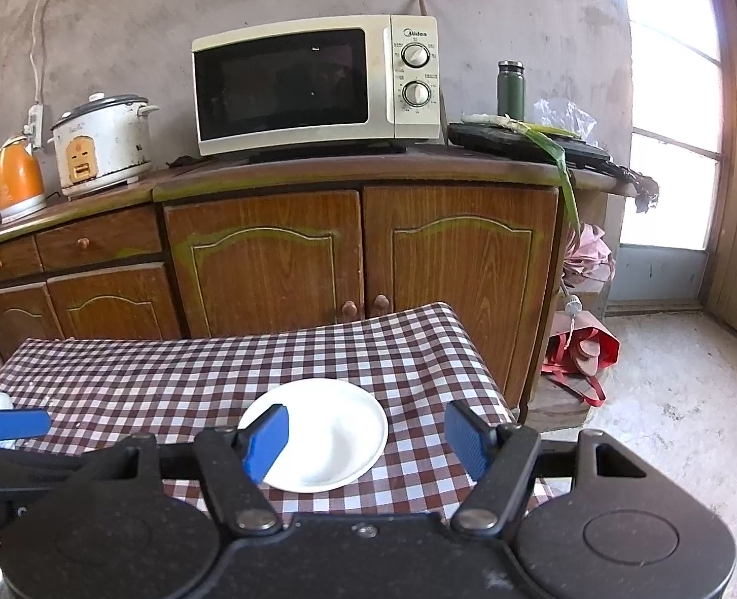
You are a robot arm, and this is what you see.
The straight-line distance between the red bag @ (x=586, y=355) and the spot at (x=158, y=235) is 43.7 inches.
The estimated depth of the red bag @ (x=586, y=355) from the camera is 37.0 inches.
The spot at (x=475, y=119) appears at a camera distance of 29.7 inches.
